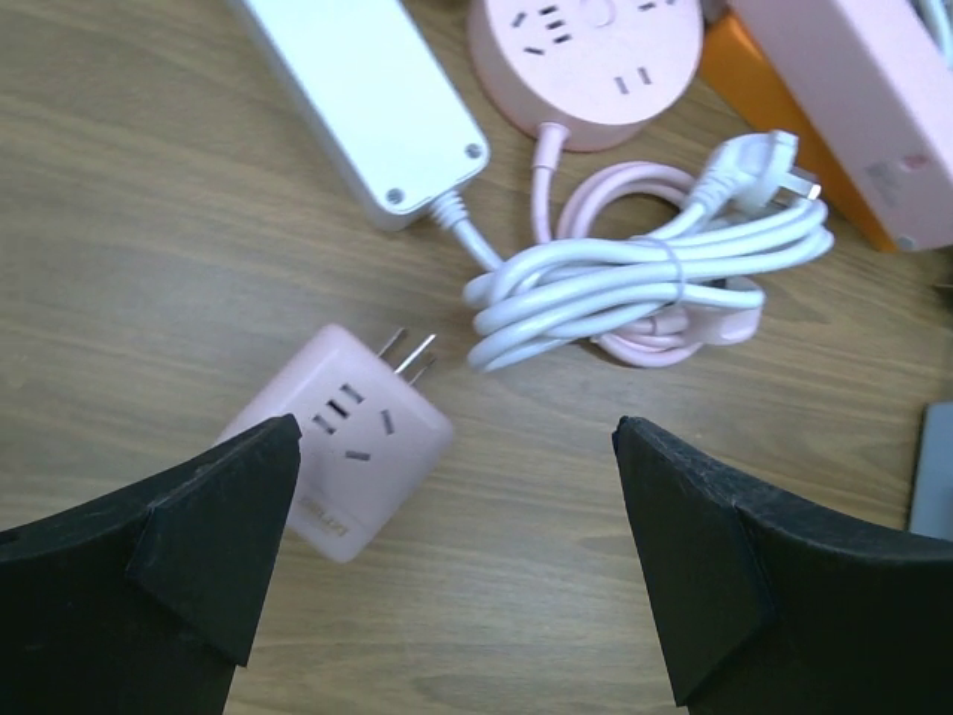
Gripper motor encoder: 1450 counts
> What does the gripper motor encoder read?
1450 counts
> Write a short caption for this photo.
Power strips and plugs on a wooden surface
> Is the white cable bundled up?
Yes, it is bundled up.
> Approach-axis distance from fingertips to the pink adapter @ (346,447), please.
0.5 inches
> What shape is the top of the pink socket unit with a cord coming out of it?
Round
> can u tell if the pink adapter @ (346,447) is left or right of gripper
left
